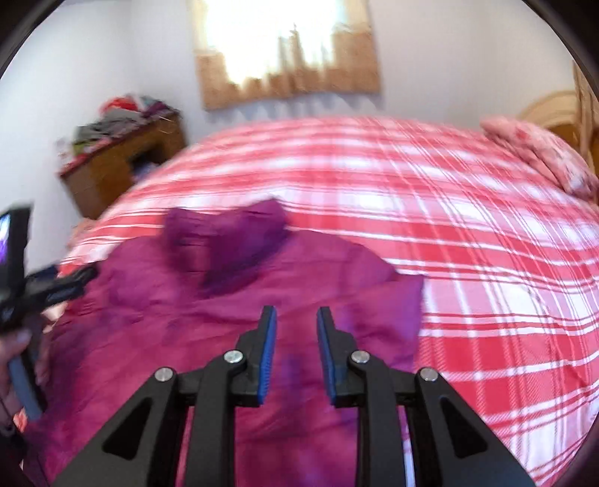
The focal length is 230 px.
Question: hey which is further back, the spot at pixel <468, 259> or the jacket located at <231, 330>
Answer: Probably the spot at pixel <468, 259>.

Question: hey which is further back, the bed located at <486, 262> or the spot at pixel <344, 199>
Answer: Probably the spot at pixel <344, 199>.

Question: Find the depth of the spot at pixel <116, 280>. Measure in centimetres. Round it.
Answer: 22 centimetres.

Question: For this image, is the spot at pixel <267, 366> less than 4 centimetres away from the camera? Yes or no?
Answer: no

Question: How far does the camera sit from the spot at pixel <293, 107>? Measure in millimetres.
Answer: I'd estimate 1604 millimetres.

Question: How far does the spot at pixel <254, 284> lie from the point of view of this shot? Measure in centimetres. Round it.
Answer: 21 centimetres or so.

